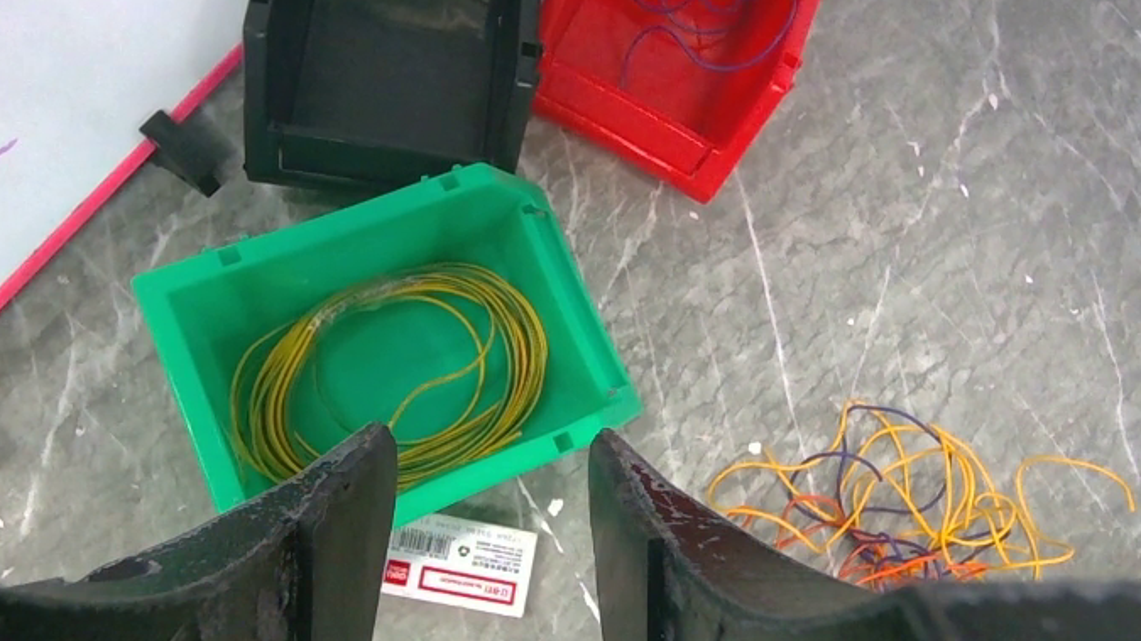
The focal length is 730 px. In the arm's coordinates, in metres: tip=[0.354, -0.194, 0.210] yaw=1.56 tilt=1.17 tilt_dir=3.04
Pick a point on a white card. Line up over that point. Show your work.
White card: at (460, 562)
Going straight down, the gripper lands at: (433, 491)
Offset right in the picture ≈ 0.019 m
Offset up in the picture ≈ -0.025 m
Picture right, in the arm's axes = (cos(yaw), sin(yaw)) = (cos(1.56), sin(1.56)) = (0.011, 1.000)
Picture up, in the arm's axes = (-sin(yaw), cos(yaw)) = (-1.000, 0.011)
Move = offset right * picture right + offset up * picture up = 0.019 * (0.011, 1.000) + (-0.025) * (-1.000, 0.011) = (0.025, 0.019) m
Target = tip + move = (0.354, -0.194) + (0.025, 0.019) = (0.379, -0.175) m
Distance to move = sqrt(0.025^2 + 0.019^2) = 0.031 m
Lined up already (within 0.02 m)? 0.031 >= 0.02, so no
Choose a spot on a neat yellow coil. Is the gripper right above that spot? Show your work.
Neat yellow coil: at (445, 283)
Going straight down, the gripper lands at: (433, 491)
Offset right in the picture ≈ 0.007 m
Offset up in the picture ≈ 0.104 m
Picture right, in the arm's axes = (cos(yaw), sin(yaw)) = (cos(1.56), sin(1.56)) = (0.011, 1.000)
Picture up, in the arm's axes = (-sin(yaw), cos(yaw)) = (-1.000, 0.011)
Move = offset right * picture right + offset up * picture up = 0.007 * (0.011, 1.000) + 0.104 * (-1.000, 0.011) = (-0.104, 0.008) m
Target = tip + move = (0.354, -0.194) + (-0.104, 0.008) = (0.250, -0.186) m
Distance to move = sqrt((-0.104)^2 + 0.008^2) = 0.104 m
Lined up (within 0.02 m)? 0.104 >= 0.02, so no
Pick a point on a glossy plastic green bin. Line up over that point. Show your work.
Glossy plastic green bin: at (470, 215)
Going straight down, the gripper lands at: (433, 491)
Offset right in the picture ≈ 0.014 m
Offset up in the picture ≈ 0.122 m
Picture right, in the arm's axes = (cos(yaw), sin(yaw)) = (cos(1.56), sin(1.56)) = (0.011, 1.000)
Picture up, in the arm's axes = (-sin(yaw), cos(yaw)) = (-1.000, 0.011)
Move = offset right * picture right + offset up * picture up = 0.014 * (0.011, 1.000) + 0.122 * (-1.000, 0.011) = (-0.122, 0.015) m
Target = tip + move = (0.354, -0.194) + (-0.122, 0.015) = (0.232, -0.179) m
Distance to move = sqrt((-0.122)^2 + 0.015^2) = 0.123 m
Lined up already (within 0.02 m)? 0.123 >= 0.02, so no
